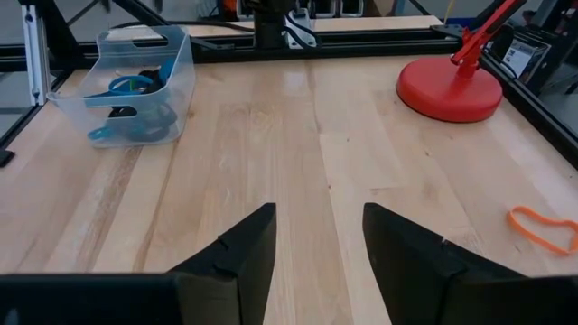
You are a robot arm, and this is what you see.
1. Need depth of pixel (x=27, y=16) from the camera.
45.0cm
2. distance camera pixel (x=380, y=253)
9.0cm
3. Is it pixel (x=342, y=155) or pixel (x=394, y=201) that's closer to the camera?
Pixel (x=394, y=201)
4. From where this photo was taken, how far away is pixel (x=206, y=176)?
34.7cm
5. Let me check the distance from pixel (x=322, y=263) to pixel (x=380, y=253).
19.3cm
